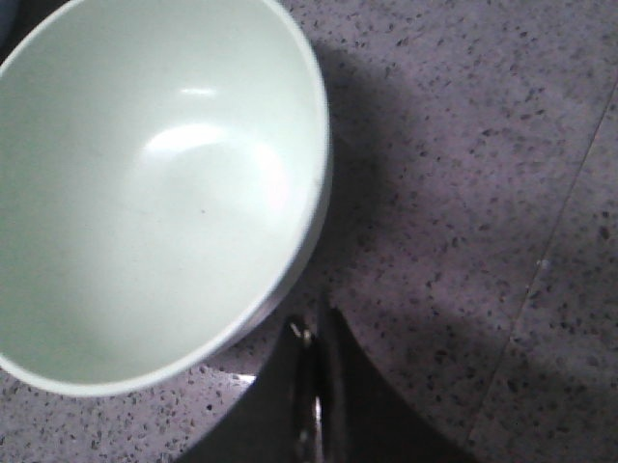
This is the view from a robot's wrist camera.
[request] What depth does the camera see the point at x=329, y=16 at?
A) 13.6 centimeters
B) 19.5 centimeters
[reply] B)
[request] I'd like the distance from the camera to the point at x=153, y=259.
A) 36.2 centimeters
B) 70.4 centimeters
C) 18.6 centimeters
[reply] C)
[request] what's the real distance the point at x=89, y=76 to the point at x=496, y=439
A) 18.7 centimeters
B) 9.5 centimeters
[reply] A)
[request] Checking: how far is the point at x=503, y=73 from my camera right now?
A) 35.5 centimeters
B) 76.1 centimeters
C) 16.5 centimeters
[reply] C)
